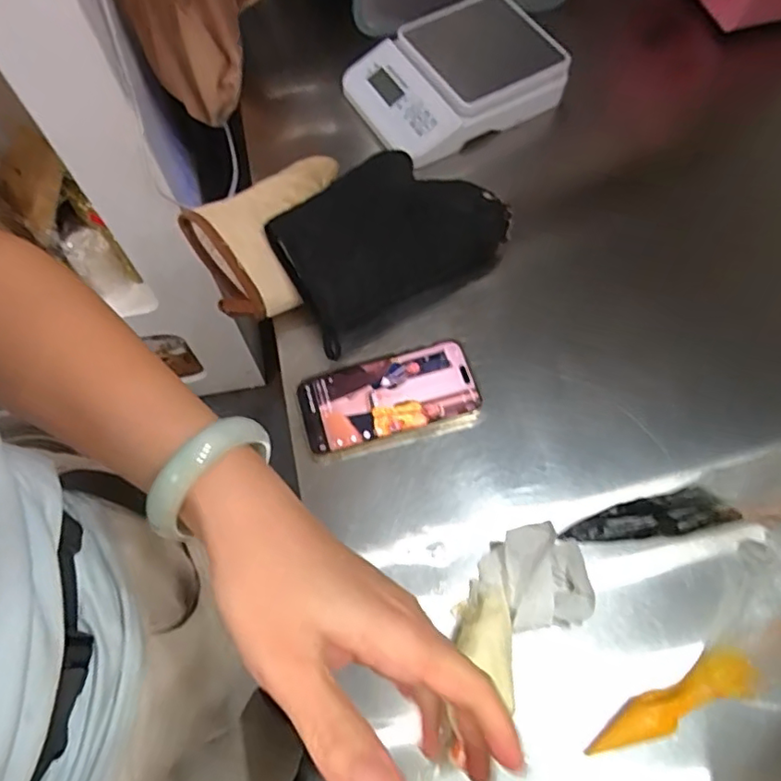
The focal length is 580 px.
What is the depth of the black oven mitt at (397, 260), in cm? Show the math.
Edges: (306, 307), (494, 193)
True span parallel to the image plane ≈ 21.0 cm
Span in the image = √((494 - 306)² + (307 - 193)²) = 220 px
Depth = focal length · true span / span in the image = 580 · 21.0 / 220 = 55.4 cm
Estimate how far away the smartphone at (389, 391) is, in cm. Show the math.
Edges: (302, 420), (473, 374)
True span parallel to the image plane ≈ 15.7 cm
Span in the image = √((473 - 302)² + (420 - 374)²) = 177 px
Depth = focal length · true span / span in the image = 580 · 15.7 / 177 = 51.4 cm
